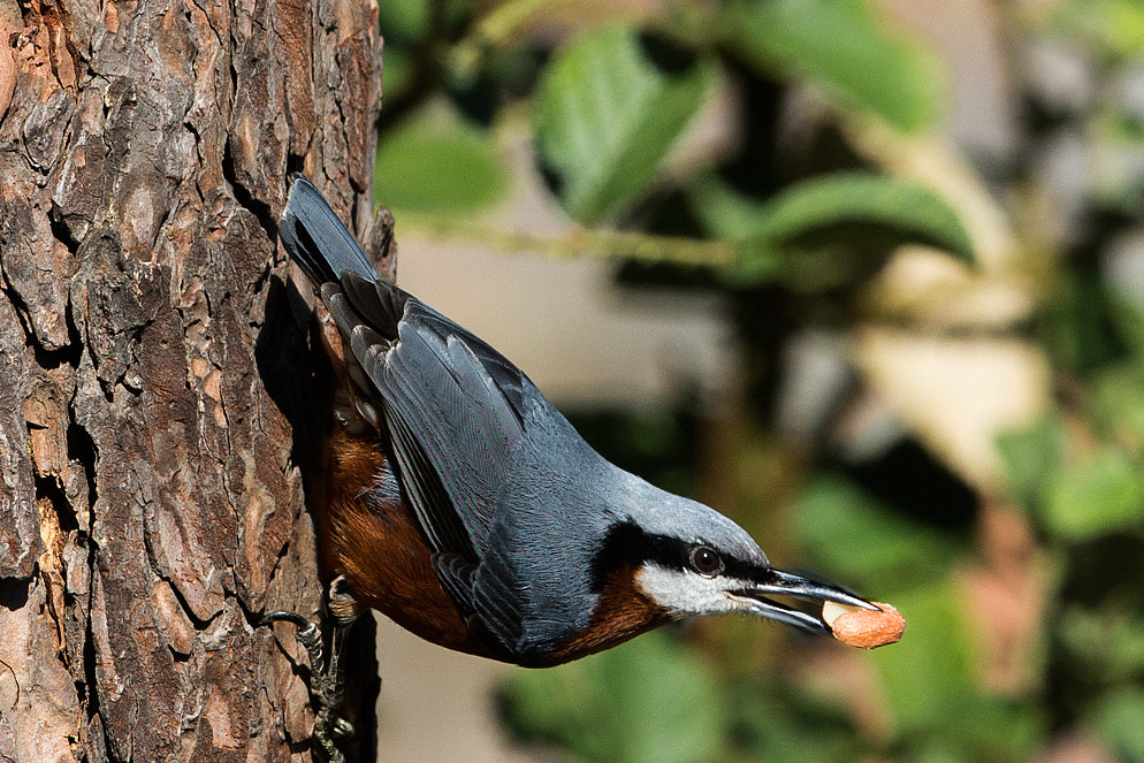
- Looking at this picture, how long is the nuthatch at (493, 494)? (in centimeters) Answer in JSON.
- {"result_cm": 12.0}
